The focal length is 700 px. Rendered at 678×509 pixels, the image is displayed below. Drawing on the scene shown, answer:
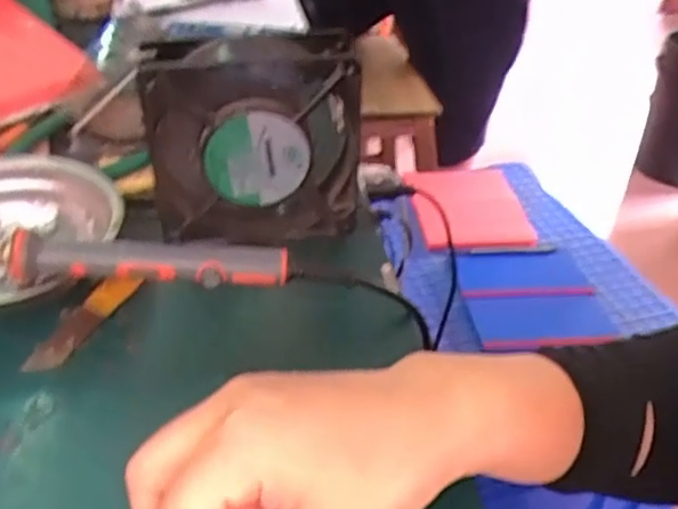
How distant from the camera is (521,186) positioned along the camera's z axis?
1.134m

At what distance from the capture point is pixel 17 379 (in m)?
0.338

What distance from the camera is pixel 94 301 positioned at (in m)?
0.385

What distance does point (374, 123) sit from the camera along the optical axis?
4.317 ft

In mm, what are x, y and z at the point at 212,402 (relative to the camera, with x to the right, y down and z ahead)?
(-45, 53, 250)

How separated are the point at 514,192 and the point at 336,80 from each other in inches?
30.69

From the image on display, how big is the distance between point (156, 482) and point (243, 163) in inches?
7.93

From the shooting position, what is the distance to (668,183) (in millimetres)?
2333

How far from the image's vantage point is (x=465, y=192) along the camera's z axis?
105.7cm

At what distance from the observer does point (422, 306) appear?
88.7 centimetres

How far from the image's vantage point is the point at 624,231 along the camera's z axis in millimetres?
2028

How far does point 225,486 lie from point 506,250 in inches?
31.62

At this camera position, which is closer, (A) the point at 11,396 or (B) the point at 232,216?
(A) the point at 11,396

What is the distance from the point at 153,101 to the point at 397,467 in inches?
9.29

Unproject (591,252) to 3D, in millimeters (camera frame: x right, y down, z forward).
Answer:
(365, -2, 1004)

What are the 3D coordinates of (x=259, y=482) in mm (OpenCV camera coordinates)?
(-26, 74, 225)

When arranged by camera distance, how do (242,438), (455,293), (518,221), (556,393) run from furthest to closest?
1. (518,221)
2. (455,293)
3. (556,393)
4. (242,438)

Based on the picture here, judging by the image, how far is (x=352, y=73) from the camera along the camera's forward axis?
37.9 cm

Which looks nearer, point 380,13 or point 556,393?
point 556,393

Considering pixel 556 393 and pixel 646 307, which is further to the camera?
pixel 646 307

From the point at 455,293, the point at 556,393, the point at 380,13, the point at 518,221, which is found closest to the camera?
the point at 556,393

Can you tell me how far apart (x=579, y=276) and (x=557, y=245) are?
0.082 meters

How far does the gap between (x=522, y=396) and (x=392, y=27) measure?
148.5 centimetres
